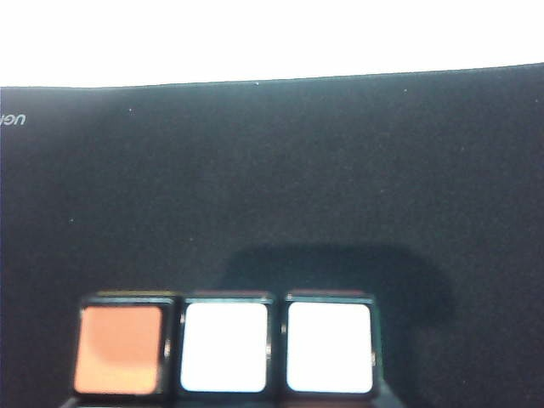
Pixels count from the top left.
Find the distance between the cube at 225,344 and the camera. Round it.
=> 3 inches
Is the gap between the camera and the spot at 494,365 smaller than 2.2 inches?
=> no
Which one's nearer, the spot at 15,177 or the spot at 427,153?
=> the spot at 427,153
i need the depth for the spot at 288,188
Round it.
=> 6 inches
The spot at 57,55 or the spot at 531,292: which one is nearer the camera?
=> the spot at 531,292
